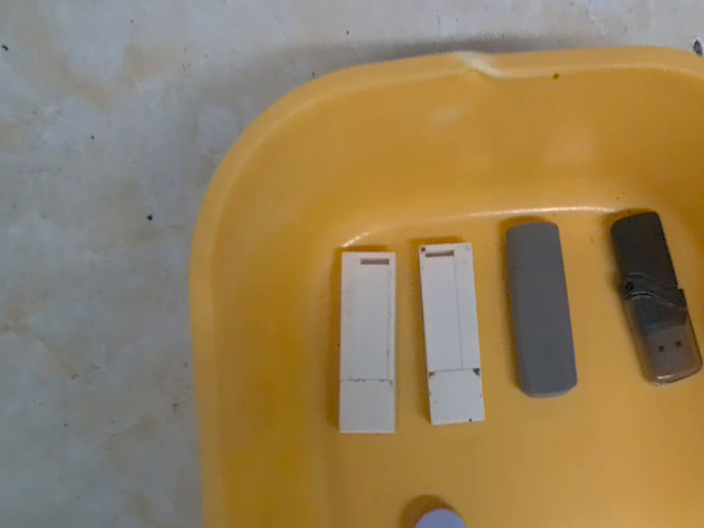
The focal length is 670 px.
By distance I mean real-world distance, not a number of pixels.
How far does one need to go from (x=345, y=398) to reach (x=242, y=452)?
50 mm

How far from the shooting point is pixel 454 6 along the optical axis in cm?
26.0

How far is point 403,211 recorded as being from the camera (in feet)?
0.766

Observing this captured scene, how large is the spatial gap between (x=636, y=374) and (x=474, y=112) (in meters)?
0.097

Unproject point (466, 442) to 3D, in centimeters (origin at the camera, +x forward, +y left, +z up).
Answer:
(21.5, -3.8, -5.6)

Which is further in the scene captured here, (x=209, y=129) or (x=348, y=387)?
(x=209, y=129)

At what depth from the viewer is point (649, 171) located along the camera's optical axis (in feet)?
0.689

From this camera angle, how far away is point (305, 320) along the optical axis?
9.03 inches

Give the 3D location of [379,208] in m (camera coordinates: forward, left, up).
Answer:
(0.231, -0.011, 0.016)

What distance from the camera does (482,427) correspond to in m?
0.216

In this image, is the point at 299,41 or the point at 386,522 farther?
the point at 299,41

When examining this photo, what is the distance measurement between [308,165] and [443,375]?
0.238ft

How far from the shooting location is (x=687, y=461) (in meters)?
0.201

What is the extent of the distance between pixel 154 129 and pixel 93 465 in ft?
0.358

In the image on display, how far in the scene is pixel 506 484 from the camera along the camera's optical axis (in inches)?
8.25

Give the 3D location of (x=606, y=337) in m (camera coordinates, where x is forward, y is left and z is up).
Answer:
(0.217, -0.087, -0.023)

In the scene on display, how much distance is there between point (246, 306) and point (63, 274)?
0.295ft

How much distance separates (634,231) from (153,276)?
163mm

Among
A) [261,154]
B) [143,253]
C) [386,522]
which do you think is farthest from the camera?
[143,253]

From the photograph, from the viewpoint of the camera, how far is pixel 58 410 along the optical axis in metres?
0.241

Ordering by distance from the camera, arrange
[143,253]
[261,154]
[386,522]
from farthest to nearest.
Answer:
[143,253] → [386,522] → [261,154]

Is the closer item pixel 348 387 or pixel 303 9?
pixel 348 387

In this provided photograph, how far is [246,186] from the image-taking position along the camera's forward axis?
0.185 metres
